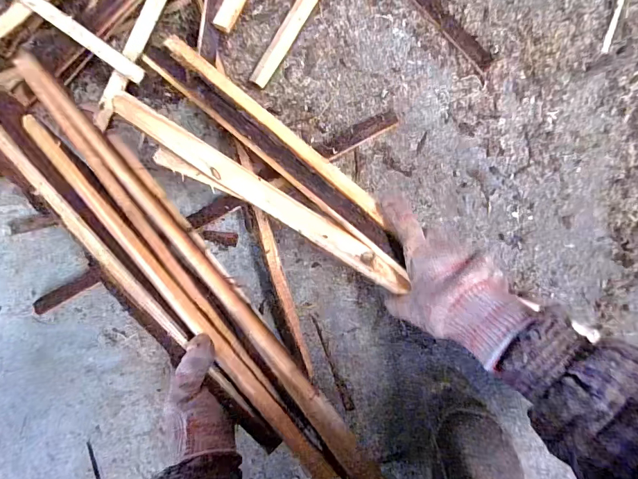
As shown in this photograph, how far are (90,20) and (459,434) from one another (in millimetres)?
629

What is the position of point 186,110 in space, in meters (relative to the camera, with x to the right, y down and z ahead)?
(-0.167, -0.162, 0.492)

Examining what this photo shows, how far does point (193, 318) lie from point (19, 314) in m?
0.275

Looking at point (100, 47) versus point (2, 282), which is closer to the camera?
point (100, 47)

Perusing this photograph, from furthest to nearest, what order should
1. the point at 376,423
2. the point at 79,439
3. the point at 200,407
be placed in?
the point at 79,439
the point at 376,423
the point at 200,407

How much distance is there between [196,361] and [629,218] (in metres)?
0.462

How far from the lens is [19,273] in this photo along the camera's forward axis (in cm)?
50.7

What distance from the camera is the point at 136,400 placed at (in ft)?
1.551

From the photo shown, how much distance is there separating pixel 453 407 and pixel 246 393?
21.6cm

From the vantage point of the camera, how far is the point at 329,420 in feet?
1.325

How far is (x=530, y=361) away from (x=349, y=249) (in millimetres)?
176

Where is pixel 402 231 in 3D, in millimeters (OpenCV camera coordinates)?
(78, -8, 371)

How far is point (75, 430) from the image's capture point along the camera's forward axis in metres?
0.479

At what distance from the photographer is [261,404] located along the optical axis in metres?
0.398

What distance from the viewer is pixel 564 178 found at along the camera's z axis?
424mm

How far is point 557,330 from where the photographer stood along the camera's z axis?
11.85 inches

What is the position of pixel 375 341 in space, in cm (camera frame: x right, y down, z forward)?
(6.3, 11.3, 44.1)

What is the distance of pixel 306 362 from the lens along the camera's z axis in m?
0.435

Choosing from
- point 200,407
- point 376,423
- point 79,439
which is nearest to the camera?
point 200,407

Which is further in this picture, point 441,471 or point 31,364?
point 31,364

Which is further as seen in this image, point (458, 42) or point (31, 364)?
point (31, 364)

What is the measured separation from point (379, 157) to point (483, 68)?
14.8 cm

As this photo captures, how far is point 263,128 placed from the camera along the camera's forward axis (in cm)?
40.3
